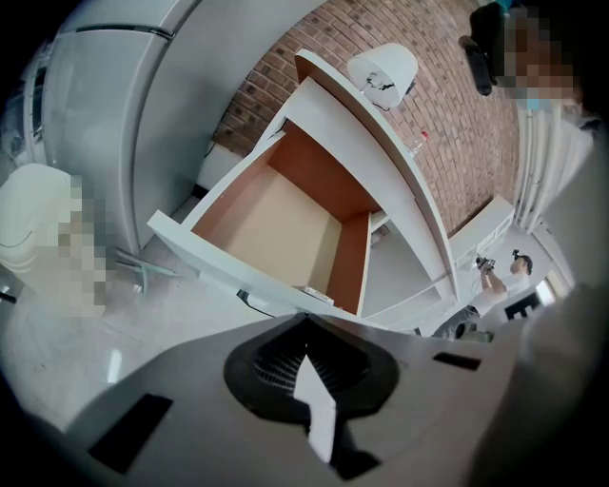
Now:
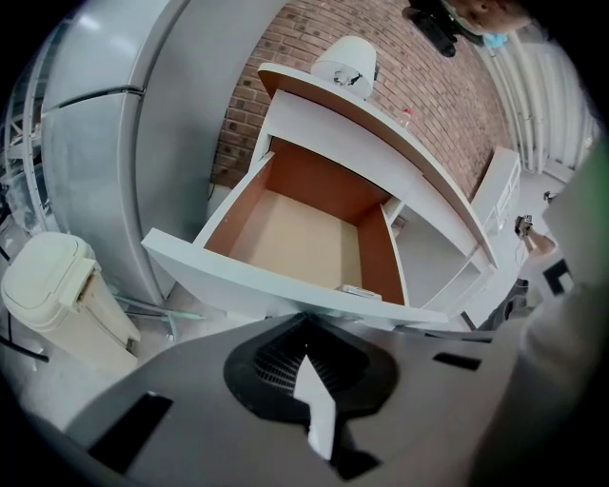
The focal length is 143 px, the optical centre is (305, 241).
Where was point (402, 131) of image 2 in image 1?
[407, 155]
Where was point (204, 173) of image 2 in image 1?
[208, 129]
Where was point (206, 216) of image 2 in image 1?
[199, 174]
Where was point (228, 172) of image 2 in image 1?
[233, 134]
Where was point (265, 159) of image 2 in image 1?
[275, 138]
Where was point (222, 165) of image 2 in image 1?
[228, 126]
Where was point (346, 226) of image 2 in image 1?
[333, 222]
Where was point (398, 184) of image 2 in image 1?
[390, 199]
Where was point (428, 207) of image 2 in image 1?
[410, 228]
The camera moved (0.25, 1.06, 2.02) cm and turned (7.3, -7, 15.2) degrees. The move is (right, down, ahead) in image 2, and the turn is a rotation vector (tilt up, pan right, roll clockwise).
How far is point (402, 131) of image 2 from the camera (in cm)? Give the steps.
Match in image 1: (407, 155)
Lens distortion: too large to triangulate
Estimated depth ≈ 15.8 cm
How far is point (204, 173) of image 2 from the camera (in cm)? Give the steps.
Match in image 1: (208, 129)
Lens distortion: too large to triangulate
Estimated depth ≈ 55.8 cm
